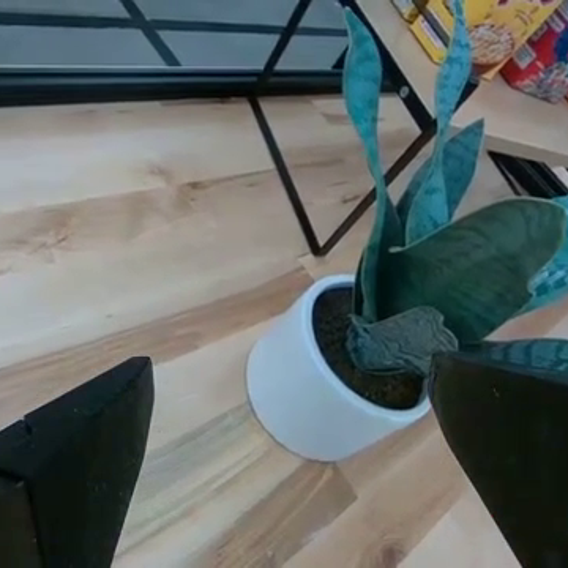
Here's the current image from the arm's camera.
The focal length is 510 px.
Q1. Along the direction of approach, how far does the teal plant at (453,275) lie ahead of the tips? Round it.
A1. 3 in.

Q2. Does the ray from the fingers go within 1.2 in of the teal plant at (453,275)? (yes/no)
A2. No.

